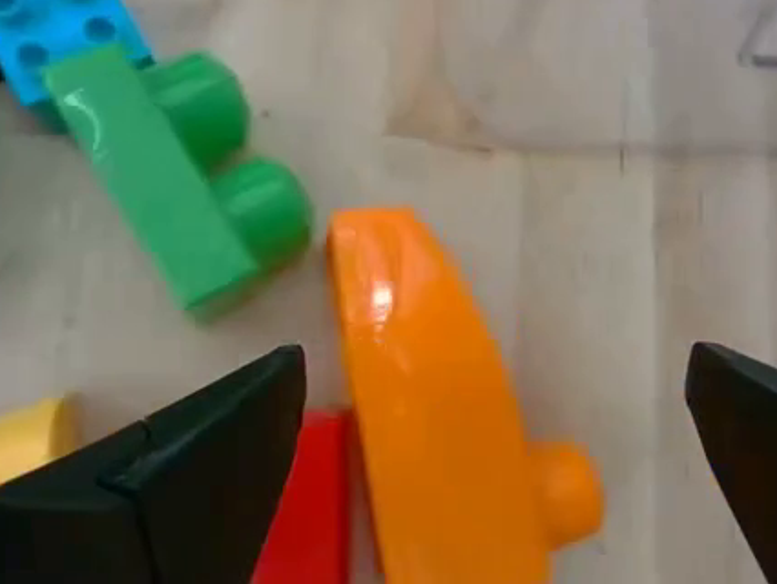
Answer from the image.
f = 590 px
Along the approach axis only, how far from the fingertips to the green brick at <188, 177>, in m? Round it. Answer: 0.03 meters along the approach axis.
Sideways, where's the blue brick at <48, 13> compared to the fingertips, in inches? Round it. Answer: Should be 4 inches left.
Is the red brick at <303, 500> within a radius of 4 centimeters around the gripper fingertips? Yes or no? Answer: No.
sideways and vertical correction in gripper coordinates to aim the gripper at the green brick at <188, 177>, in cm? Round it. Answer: It's 7 centimeters left and 3 centimeters up in the gripper's frame.
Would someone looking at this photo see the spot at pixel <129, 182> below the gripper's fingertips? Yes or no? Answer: No.
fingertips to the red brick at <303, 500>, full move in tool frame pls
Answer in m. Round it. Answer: The TCP reaches the red brick at <303, 500> after a tool-frame translation of 0.04 meters left, 0.04 meters down and 0.01 meters forward.
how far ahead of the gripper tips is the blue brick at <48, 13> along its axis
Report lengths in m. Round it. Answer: 0.05 meters or so.
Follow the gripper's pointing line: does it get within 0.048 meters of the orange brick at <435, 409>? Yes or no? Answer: Yes.
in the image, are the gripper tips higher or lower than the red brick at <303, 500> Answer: In the image, the gripper tips appear higher than the red brick at <303, 500>.
